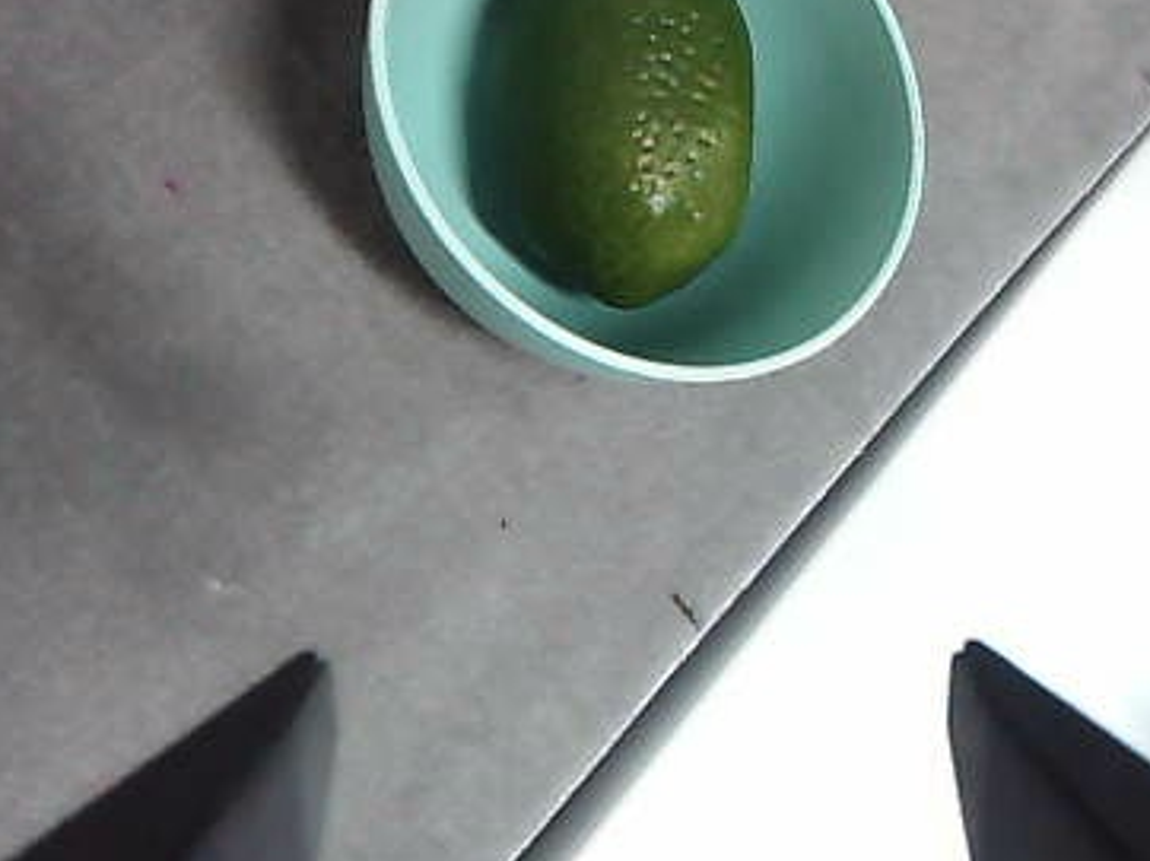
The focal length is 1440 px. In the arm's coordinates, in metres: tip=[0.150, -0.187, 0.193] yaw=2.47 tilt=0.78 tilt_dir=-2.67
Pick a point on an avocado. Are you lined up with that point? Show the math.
Avocado: pixel (617, 106)
Spot straight below the gripper: (308, 779)
Error right in the image ~ 0.042 m
Error up in the image ~ 0.125 m
Image right, in the arm's axes = (cos(yaw), sin(yaw)) = (cos(2.47), sin(2.47)) = (-0.783, 0.622)
Image up, in the arm's axes = (-sin(yaw), cos(yaw)) = (-0.622, -0.783)
Move = error right * image right + error up * image up = 0.042 * (-0.783, 0.622) + 0.125 * (-0.622, -0.783) = (-0.111, -0.072) m
Goal = tip + move = (0.150, -0.187) + (-0.111, -0.072) = (0.039, -0.259) m
Distance to move = sqrt((-0.111)**2 + (-0.072)**2) = 0.132 m
Lined up (within 0.02 m)? 0.132 >= 0.02, so no
